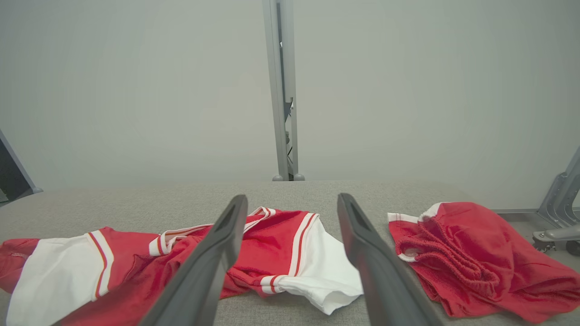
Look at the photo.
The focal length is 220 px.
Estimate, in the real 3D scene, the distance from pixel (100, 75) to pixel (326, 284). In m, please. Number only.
0.861
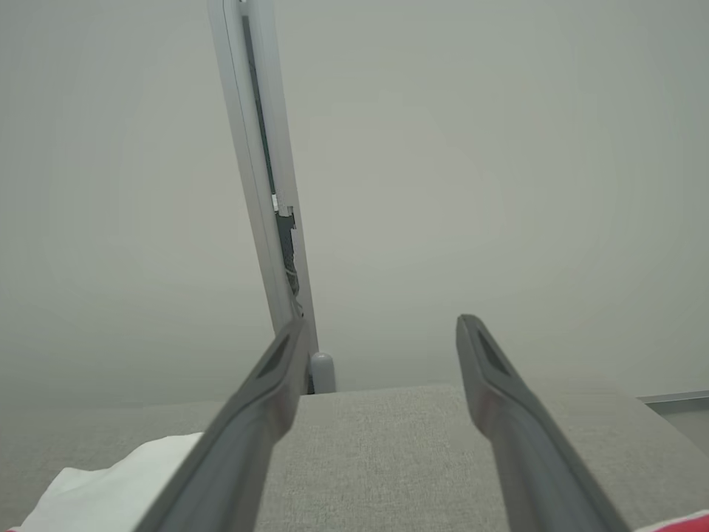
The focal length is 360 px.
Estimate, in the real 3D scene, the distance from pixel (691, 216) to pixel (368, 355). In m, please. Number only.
0.582
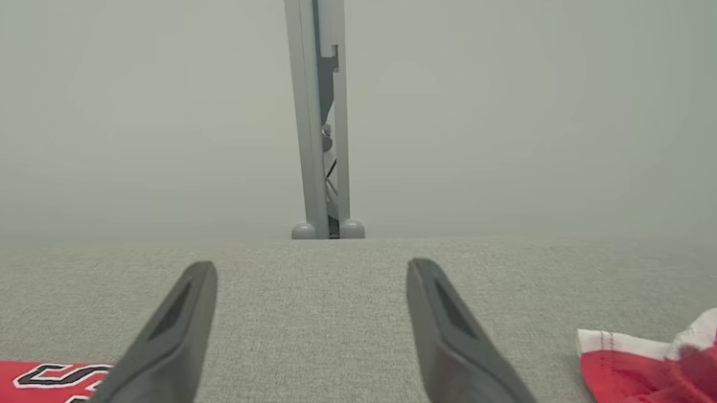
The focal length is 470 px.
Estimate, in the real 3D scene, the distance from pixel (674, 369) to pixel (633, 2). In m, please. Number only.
0.532
